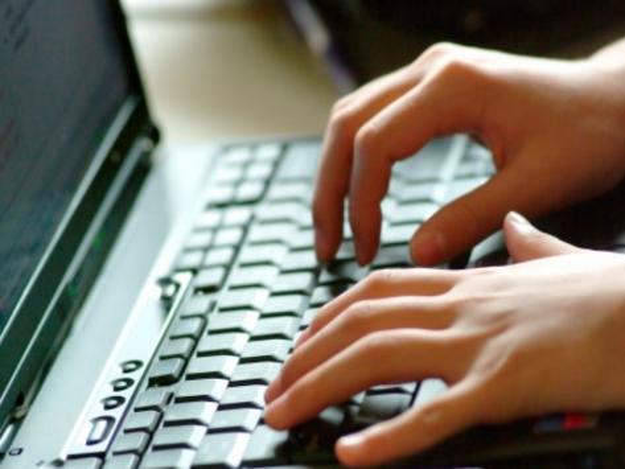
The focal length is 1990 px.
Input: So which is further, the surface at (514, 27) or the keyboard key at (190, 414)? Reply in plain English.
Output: As for the surface at (514, 27) and the keyboard key at (190, 414), the farther away is the surface at (514, 27).
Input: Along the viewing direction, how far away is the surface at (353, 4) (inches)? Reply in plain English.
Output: From the lens, the surface at (353, 4) is about 32.5 in away.
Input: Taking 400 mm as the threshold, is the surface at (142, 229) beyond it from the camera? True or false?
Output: true
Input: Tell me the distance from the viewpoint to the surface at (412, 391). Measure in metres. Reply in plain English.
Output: Relative to the camera, the surface at (412, 391) sits at a depth of 0.594 m.
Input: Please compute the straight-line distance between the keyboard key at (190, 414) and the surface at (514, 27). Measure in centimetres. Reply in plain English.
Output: Measured point to point, the keyboard key at (190, 414) and the surface at (514, 27) are 27.6 cm apart.
